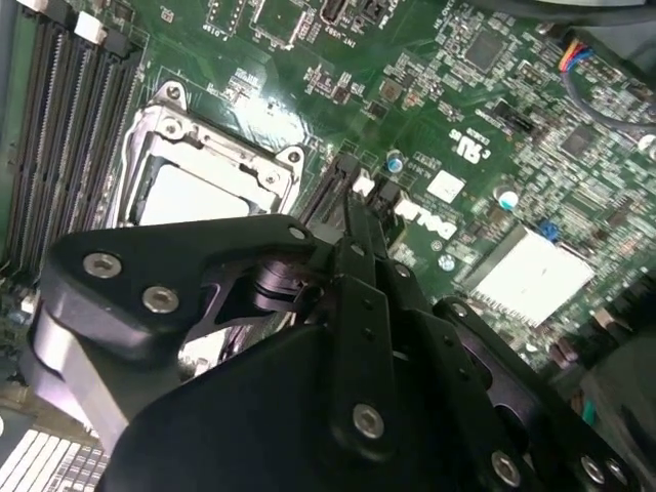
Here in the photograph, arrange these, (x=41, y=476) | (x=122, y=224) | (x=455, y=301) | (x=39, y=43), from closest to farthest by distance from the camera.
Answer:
(x=455, y=301) → (x=39, y=43) → (x=122, y=224) → (x=41, y=476)

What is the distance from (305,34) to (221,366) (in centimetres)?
13.1

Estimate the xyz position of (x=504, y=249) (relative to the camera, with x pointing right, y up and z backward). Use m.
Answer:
(0.086, -0.003, -0.195)

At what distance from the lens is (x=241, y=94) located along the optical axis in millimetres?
166

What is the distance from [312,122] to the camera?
17.1cm

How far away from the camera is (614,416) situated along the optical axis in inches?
7.44

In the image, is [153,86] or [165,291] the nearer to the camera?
[165,291]

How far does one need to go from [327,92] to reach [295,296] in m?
0.09

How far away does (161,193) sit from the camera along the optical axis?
0.18 m

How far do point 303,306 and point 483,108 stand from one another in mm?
114

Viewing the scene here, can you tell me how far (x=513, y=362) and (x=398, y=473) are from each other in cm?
6.0

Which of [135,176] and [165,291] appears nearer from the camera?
[165,291]

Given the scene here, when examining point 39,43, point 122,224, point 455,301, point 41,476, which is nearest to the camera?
point 455,301

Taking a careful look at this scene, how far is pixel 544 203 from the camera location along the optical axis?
18.8 cm

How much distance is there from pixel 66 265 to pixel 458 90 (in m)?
0.15

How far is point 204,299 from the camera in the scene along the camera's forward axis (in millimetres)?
96

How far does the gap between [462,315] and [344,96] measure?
9.8 centimetres

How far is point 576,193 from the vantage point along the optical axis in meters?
0.18

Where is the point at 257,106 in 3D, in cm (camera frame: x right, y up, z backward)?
(-2.9, 5.7, -16.8)

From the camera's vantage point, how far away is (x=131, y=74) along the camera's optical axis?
0.16 metres

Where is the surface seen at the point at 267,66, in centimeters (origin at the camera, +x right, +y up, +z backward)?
(-2.4, 7.0, -16.0)

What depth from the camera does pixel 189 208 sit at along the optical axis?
187mm

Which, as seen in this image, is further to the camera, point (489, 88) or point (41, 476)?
point (41, 476)
